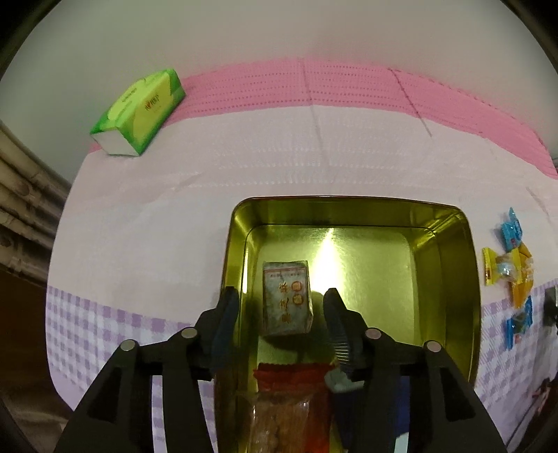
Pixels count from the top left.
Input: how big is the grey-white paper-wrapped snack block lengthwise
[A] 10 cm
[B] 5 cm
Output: [B]
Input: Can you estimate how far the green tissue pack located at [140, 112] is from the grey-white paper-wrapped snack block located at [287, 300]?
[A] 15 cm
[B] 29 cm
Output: [B]
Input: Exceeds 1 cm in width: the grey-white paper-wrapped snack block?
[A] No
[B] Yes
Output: [B]
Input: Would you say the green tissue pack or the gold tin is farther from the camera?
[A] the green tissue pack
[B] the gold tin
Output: [A]
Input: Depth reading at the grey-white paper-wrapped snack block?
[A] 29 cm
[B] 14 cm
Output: [B]
